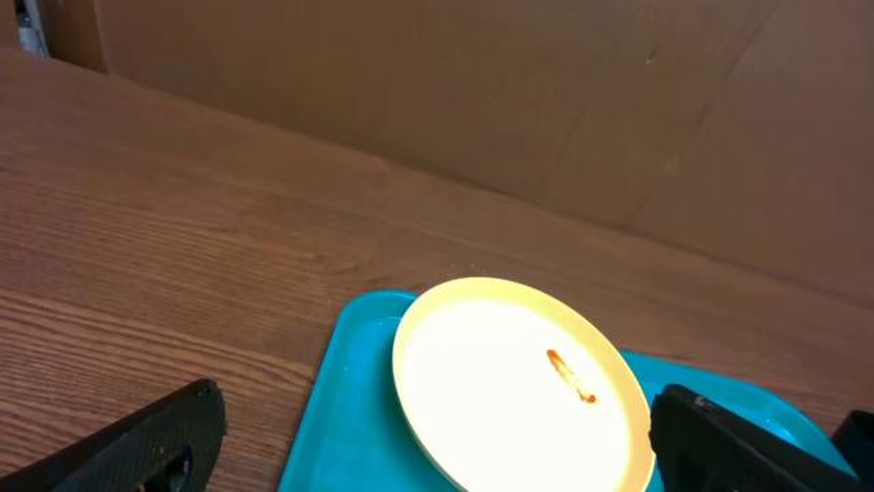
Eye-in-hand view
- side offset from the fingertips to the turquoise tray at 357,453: left by 1.8 in
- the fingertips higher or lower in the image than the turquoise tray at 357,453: higher
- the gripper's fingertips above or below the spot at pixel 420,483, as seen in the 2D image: above
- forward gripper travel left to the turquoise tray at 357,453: 4.1 in
